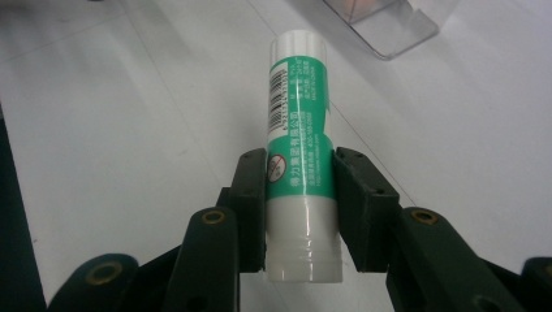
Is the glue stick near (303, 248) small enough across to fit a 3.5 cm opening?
Yep
